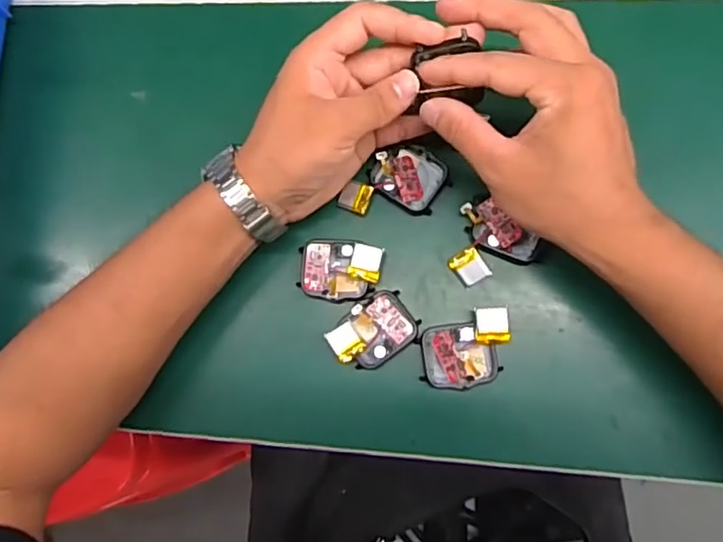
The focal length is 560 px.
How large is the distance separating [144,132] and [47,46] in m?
0.096

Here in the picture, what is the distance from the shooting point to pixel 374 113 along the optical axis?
30.3 centimetres

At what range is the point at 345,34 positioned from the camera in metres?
0.297

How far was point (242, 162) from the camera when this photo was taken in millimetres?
308

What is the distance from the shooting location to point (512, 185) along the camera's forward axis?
0.284 meters

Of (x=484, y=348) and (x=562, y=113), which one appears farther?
(x=484, y=348)

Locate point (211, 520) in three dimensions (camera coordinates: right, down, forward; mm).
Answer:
(-310, 516, 1159)

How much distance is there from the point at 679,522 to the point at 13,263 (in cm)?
115.2

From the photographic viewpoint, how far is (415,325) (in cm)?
35.0

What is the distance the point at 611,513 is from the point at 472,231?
0.323 metres

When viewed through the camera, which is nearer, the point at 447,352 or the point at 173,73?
the point at 447,352

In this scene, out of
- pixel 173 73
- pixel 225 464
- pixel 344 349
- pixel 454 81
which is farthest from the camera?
pixel 225 464

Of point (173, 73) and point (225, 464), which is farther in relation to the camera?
point (225, 464)

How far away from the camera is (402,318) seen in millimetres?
348

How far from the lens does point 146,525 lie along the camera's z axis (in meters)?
1.104

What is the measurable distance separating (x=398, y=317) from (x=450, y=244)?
0.058 metres

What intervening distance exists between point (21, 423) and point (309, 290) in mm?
175

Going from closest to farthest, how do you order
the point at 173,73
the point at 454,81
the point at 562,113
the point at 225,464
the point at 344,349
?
the point at 562,113, the point at 454,81, the point at 344,349, the point at 173,73, the point at 225,464

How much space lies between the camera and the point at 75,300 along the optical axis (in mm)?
311

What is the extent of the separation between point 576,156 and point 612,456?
18.3 centimetres

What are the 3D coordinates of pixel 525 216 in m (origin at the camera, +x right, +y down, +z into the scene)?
(0.083, -0.028, 0.289)

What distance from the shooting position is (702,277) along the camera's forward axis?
275mm

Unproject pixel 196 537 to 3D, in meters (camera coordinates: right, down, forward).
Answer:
(-0.338, 0.544, 1.140)
